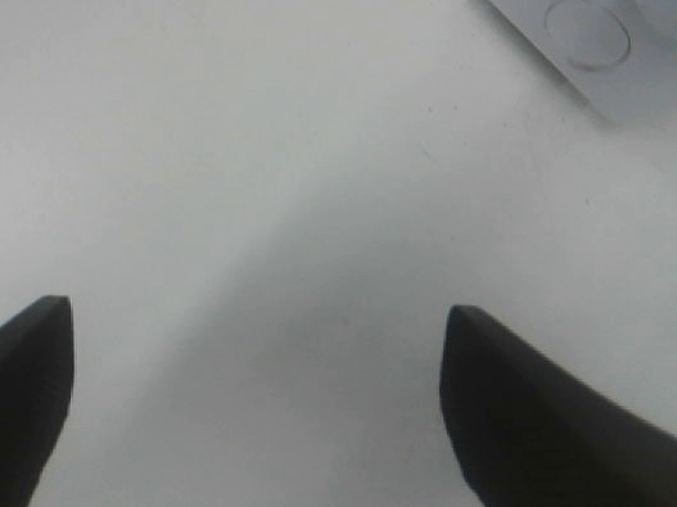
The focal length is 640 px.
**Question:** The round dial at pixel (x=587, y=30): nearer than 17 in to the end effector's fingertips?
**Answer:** Yes.

